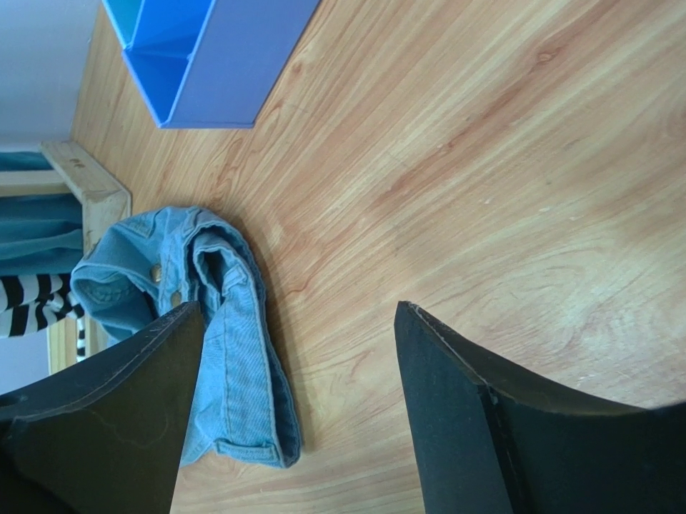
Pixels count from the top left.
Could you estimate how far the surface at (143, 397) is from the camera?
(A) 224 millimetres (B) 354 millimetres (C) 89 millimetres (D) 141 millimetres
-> C
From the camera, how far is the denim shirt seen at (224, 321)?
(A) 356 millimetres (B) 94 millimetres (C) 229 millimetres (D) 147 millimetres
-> A
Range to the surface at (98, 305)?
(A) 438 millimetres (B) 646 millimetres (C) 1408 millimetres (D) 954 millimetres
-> A
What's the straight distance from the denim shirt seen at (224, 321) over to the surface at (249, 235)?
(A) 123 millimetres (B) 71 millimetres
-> B
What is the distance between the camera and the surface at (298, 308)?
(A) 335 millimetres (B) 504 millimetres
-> A
